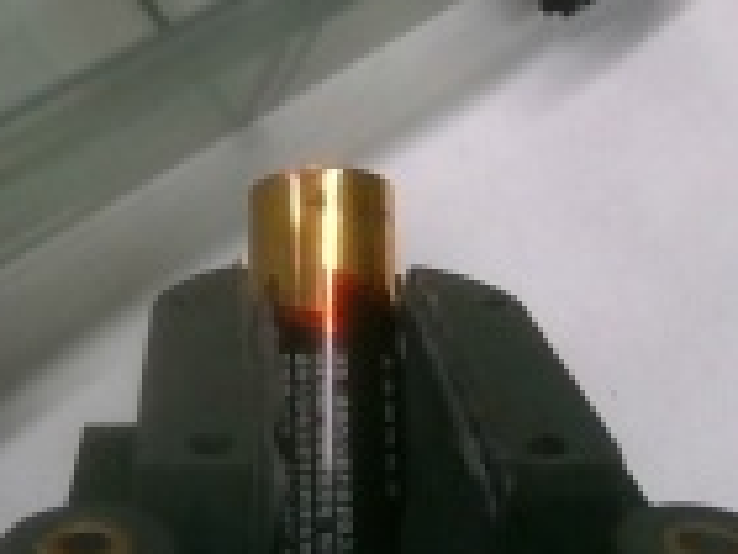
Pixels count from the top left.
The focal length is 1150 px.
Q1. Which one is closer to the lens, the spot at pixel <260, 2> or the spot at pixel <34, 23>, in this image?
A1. spot at pixel <260, 2>

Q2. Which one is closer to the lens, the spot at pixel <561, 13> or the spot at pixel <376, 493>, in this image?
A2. spot at pixel <376, 493>

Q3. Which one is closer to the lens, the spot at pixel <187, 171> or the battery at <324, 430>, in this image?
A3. battery at <324, 430>

